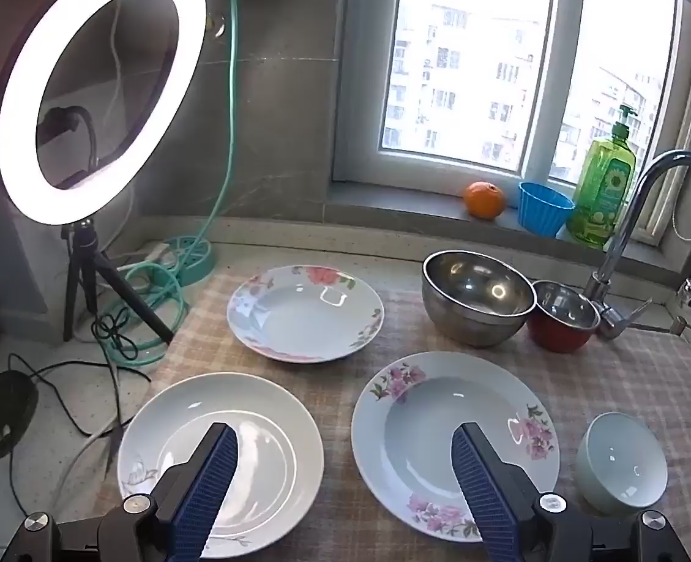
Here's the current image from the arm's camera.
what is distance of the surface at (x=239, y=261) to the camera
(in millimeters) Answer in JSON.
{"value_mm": 619}

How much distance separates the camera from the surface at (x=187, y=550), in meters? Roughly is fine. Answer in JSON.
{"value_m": 0.06}

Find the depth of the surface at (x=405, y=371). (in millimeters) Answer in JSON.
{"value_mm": 369}

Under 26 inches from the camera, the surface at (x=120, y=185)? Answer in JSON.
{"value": true}

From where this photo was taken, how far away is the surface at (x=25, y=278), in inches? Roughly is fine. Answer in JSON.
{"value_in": 15}

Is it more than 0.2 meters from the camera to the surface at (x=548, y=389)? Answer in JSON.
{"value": true}

